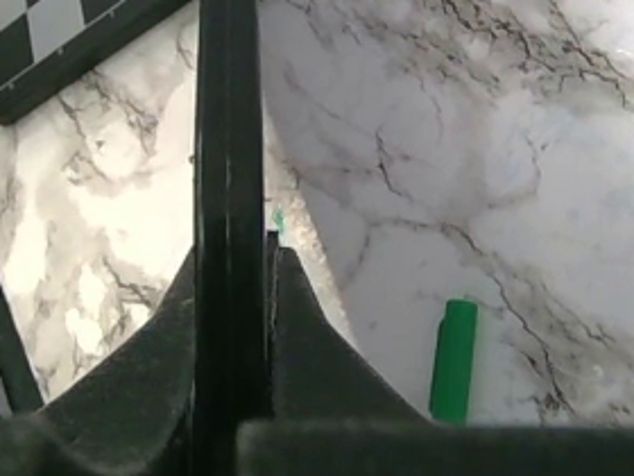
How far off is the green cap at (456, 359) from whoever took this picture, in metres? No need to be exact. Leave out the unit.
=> 0.30
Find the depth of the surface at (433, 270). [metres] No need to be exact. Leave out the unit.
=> 0.32
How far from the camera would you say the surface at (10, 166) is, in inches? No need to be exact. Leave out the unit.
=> 18
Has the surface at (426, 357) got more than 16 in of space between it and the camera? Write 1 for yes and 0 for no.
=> 0
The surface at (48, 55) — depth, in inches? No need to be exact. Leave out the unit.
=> 17
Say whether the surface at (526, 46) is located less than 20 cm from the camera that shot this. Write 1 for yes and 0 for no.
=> 0
